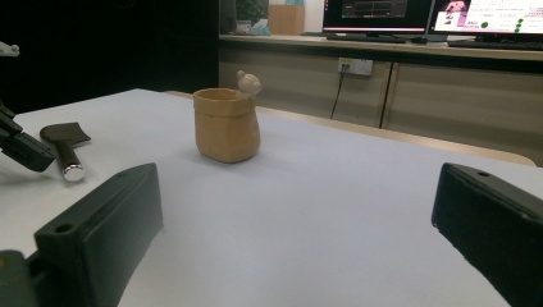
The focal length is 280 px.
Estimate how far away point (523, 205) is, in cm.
6.0
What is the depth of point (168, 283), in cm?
18.7
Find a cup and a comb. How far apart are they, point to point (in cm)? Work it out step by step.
Cup: at (227, 124), depth ≈ 32.3 cm
Comb: at (65, 150), depth ≈ 32.7 cm
Offset across the image ≈ 19.4 cm
Depth offset = 32.7 - 32.3 = 0.4 cm
Straight-line distance = √(offset across the image² + depth offset²) = √(19.4² + 0.4²) = 19.4 cm
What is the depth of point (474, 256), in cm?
7.1
